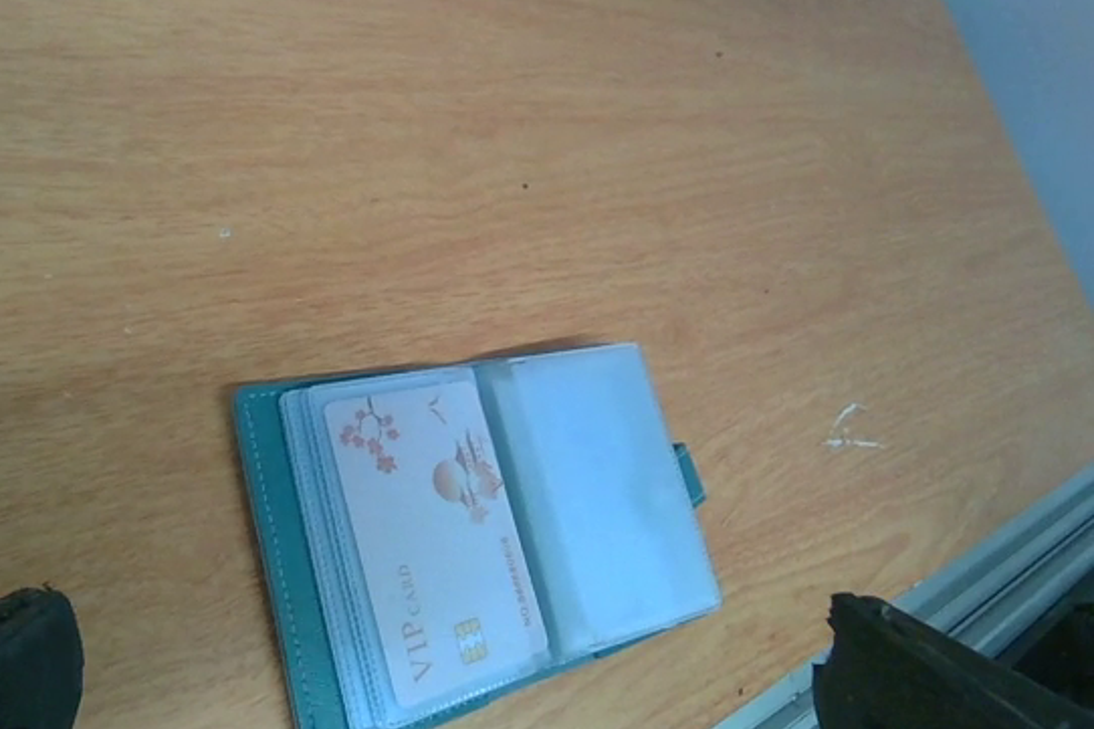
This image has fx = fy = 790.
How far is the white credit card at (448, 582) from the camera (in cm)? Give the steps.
Physical span: about 8.8 cm
Edges: (397, 391), (477, 689)
Span in pixels = sqrt((477 - 397)^2 + (689 - 391)^2) = 309 px
Distance = focal length * physical span / span in pixels = 790 * 8.8 / 309 = 22.5 cm
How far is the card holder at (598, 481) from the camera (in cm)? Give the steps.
Physical span: about 9.7 cm
Edges: (450, 367), (514, 686)
Span in pixels = sqrt((514 - 450)^2 + (686 - 367)^2) = 325 px
Distance = focal length * physical span / span in pixels = 790 * 9.7 / 325 = 23.6 cm
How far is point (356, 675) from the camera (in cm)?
20.8
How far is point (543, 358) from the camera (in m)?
0.271
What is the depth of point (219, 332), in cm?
22.9
